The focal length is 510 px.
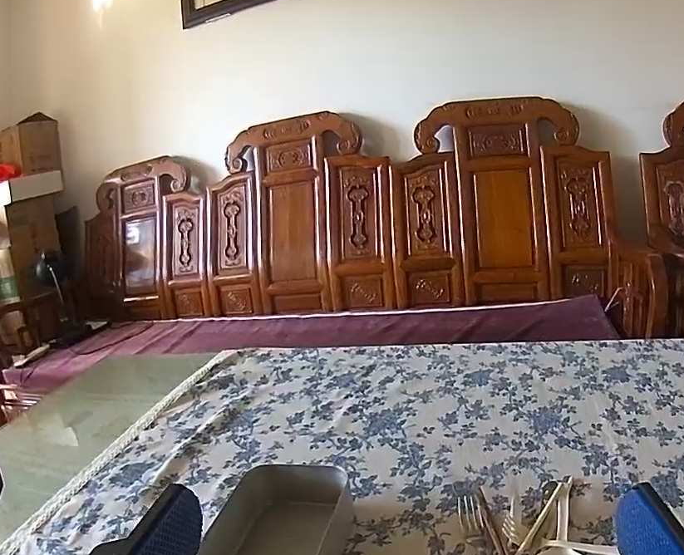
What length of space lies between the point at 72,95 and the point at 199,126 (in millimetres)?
798

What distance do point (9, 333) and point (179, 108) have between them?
1109 millimetres

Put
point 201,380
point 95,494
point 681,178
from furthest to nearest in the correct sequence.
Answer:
point 681,178, point 201,380, point 95,494

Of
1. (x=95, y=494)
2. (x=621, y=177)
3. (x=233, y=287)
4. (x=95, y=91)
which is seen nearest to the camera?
(x=95, y=494)

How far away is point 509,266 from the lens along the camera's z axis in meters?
1.523

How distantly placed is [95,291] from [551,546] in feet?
7.125

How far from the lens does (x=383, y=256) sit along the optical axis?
5.464ft

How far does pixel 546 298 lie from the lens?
1.483 m

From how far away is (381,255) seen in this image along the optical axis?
1.670m

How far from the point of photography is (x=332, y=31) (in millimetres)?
1672

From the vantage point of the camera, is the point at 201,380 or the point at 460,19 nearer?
the point at 201,380

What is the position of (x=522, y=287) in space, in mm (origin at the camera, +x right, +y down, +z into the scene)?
(552, 22, 1510)

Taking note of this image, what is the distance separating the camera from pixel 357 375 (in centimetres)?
88.5

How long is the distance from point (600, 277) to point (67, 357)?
1.817 meters

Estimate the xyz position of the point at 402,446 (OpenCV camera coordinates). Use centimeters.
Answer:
(7.7, 22.0, 63.9)

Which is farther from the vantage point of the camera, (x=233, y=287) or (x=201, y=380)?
(x=233, y=287)

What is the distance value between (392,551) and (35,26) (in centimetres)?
286.1

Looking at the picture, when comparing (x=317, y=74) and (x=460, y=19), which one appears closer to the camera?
(x=460, y=19)

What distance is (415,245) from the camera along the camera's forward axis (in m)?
1.630

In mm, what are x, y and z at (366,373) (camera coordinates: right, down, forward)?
(43, 168, 889)

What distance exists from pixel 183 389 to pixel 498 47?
137.7cm

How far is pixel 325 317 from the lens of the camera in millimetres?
1649

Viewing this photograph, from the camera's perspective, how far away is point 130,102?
200.2 cm
